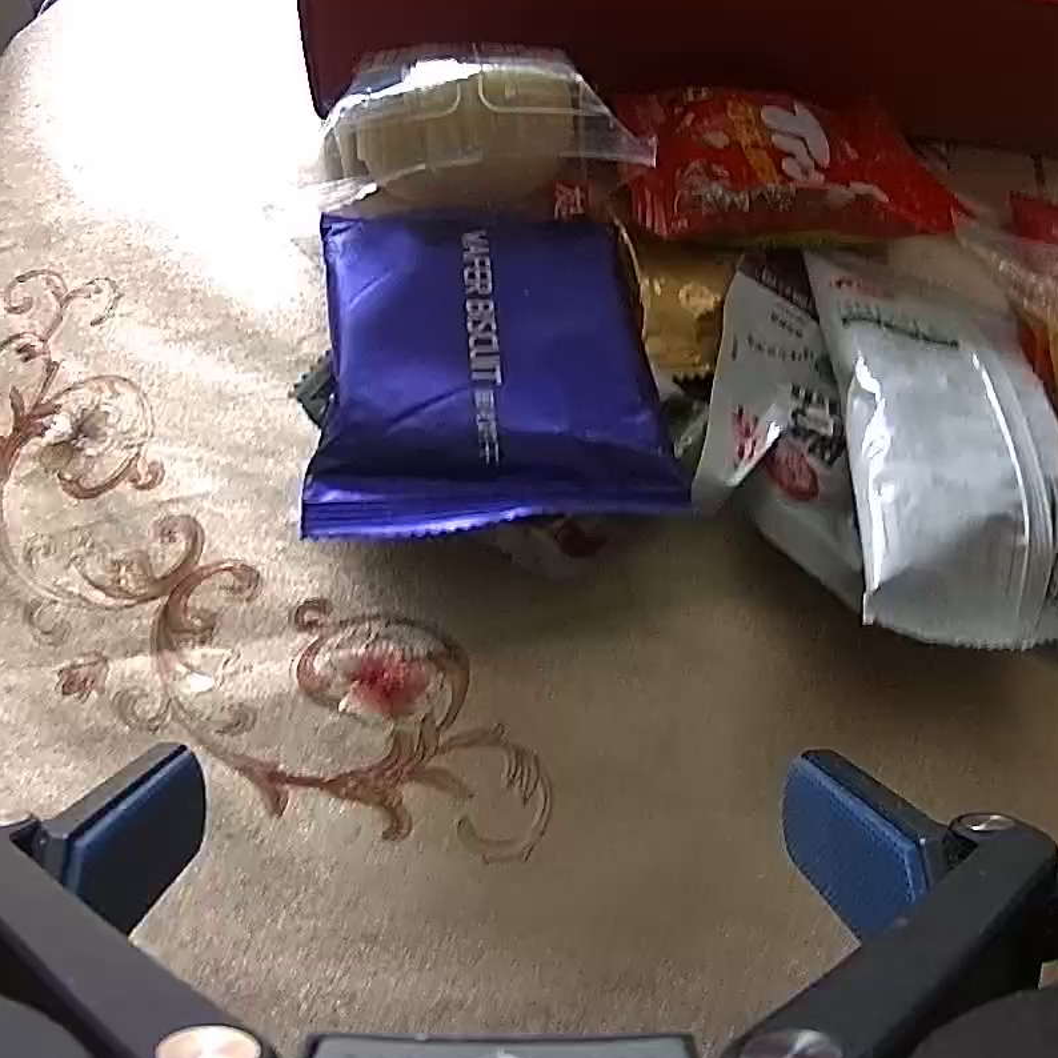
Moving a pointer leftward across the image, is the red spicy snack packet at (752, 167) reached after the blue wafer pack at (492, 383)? no
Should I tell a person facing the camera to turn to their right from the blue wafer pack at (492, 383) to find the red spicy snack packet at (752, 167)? no
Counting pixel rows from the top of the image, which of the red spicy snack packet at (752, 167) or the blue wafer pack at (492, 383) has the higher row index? the blue wafer pack
